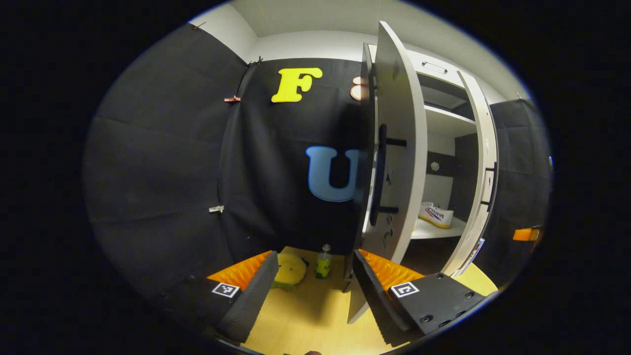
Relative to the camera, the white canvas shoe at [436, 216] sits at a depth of 44 centimetres.
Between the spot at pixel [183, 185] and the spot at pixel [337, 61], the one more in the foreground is the spot at pixel [183, 185].
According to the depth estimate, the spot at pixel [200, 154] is 60 centimetres from the camera.
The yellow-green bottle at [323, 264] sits 56 centimetres from the camera.
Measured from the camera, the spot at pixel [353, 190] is 77 centimetres away.
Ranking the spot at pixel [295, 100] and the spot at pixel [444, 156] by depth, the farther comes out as the spot at pixel [295, 100].
